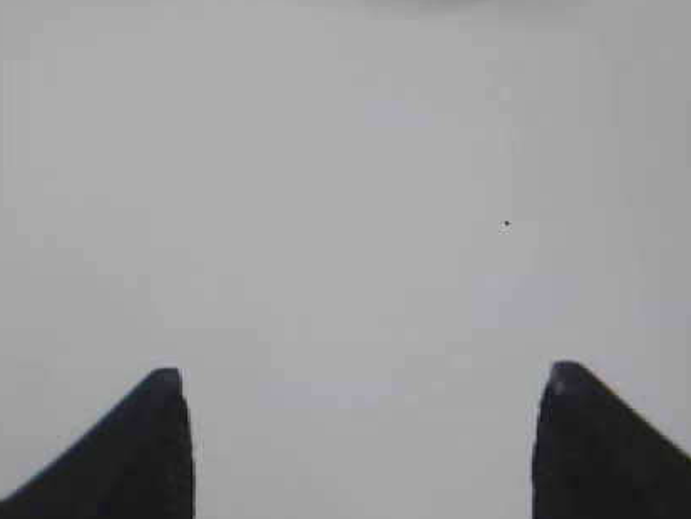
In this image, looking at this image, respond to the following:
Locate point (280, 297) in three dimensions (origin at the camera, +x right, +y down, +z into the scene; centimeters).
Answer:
(-3.0, 1.7, 38.0)

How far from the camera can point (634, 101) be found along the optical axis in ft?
1.48

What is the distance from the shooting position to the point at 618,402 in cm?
10.5

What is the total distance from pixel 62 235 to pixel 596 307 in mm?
255

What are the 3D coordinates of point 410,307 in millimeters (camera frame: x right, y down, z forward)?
(30, 22, 376)

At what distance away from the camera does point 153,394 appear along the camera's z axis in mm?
109

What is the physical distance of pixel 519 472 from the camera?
331mm

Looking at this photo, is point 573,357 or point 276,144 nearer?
point 573,357

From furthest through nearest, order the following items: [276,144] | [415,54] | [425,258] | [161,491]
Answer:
1. [415,54]
2. [276,144]
3. [425,258]
4. [161,491]

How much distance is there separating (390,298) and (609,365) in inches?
3.96

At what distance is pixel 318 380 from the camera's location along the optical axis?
355 millimetres

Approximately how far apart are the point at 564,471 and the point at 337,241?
29.6 centimetres

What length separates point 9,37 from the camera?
48.2cm

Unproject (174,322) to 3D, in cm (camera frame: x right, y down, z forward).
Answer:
(-7.6, 2.8, 37.2)

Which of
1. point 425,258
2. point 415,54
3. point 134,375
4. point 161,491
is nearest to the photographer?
point 161,491

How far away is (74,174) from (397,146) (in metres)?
0.17

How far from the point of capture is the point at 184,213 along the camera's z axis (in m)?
0.41

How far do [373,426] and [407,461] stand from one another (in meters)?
0.02

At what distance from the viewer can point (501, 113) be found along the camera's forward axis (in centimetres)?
44.7

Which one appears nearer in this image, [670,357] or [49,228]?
[670,357]

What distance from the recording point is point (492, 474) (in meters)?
0.33

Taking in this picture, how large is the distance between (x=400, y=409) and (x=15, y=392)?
0.16 m

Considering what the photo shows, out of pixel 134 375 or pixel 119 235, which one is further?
pixel 119 235
